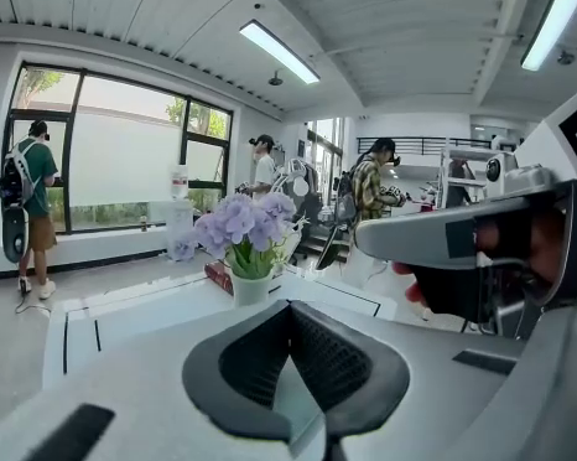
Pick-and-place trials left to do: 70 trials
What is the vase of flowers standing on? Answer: It is standing on a white table.
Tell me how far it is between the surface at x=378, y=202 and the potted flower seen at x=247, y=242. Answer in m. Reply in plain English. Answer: Approximately 1.38 m.
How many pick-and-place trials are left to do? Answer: 70 trials
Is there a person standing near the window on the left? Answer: Yes, there is.
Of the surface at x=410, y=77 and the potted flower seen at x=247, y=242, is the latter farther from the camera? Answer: no
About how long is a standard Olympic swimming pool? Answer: 50 metres
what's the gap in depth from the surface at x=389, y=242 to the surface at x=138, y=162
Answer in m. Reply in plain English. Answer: by 2.11 m
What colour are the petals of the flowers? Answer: The petals are light purple.
